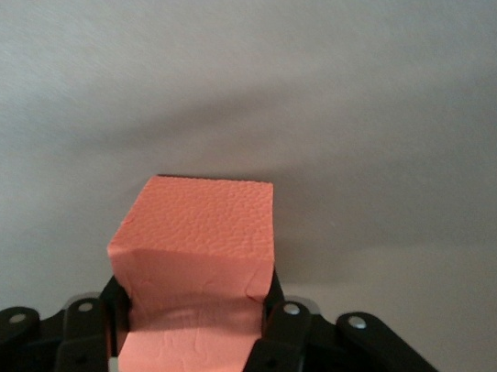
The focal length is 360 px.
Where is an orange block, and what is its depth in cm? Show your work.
Location: (192, 248)
Opposite edges: (114, 274), (271, 274)
Size in the image = 271 − 114 = 157 px
Real size ≈ 5.6 cm
Depth = focal length × real size / size in the image = 360 × 5.6 / 157 = 12.8 cm
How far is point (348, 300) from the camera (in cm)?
18.4
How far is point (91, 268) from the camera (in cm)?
19.6
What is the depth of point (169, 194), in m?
0.154
